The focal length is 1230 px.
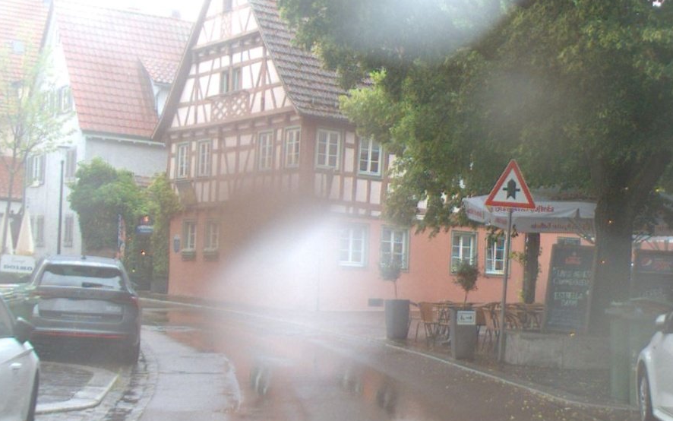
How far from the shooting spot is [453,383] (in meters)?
15.7

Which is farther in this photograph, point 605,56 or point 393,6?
point 393,6

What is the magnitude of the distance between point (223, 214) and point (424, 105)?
1636 centimetres

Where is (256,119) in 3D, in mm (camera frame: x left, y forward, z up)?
(2434, 37921, 2636)

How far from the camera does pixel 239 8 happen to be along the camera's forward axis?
38.9 m

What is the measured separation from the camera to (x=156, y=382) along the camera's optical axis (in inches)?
601

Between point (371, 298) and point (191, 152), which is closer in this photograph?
point (371, 298)

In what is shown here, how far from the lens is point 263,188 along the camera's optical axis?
3763cm

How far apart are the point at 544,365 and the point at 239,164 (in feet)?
70.7

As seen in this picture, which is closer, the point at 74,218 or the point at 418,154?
the point at 418,154

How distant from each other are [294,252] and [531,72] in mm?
21048

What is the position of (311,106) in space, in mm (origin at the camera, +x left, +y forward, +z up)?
(696, 35720, 2841)

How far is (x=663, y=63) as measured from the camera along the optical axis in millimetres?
14027

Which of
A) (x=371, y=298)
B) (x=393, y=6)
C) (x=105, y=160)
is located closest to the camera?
(x=393, y=6)

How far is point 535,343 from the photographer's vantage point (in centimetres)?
1862

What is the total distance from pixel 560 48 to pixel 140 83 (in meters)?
39.1

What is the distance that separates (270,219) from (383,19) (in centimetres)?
1838

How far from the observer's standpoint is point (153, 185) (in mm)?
43147

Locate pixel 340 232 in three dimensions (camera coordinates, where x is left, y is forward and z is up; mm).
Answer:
(-133, 35695, -608)

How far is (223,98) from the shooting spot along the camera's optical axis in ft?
130

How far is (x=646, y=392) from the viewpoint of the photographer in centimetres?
1183

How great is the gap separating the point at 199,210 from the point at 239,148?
3263 mm

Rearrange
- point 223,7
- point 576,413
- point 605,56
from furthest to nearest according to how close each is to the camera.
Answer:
point 223,7
point 605,56
point 576,413
